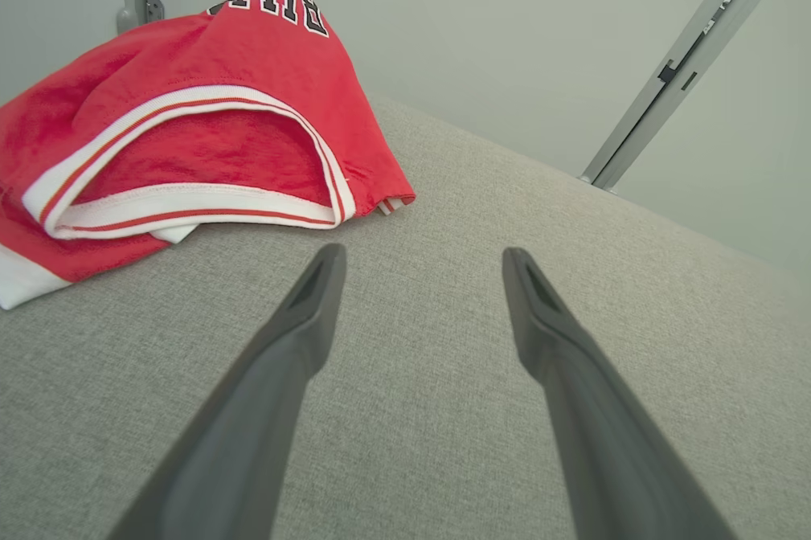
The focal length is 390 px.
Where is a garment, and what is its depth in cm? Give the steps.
Location: (203, 124)
Edges: (107, 43), (180, 239)
Size in pixels = √((180 - 107)² + (239 - 43)²) = 209 px
Real size ≈ 11.4 cm
Depth = focal length × real size / size in pixels = 390 × 11.4 / 209 = 21.3 cm
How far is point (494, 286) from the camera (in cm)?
27.3
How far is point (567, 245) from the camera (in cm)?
33.9
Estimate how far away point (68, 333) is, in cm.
17.1
